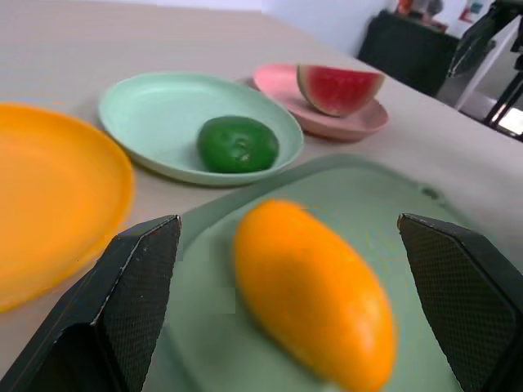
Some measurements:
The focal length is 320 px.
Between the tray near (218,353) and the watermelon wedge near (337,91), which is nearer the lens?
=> The tray, I think.
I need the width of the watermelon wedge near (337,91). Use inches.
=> I'd estimate 2.3 inches.
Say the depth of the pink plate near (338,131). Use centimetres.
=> Its depth is about 37.4 centimetres.
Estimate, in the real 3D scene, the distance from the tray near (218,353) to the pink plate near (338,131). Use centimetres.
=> Straight line: 28.9 centimetres.
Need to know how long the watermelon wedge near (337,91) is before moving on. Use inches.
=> 3.7 inches end to end.
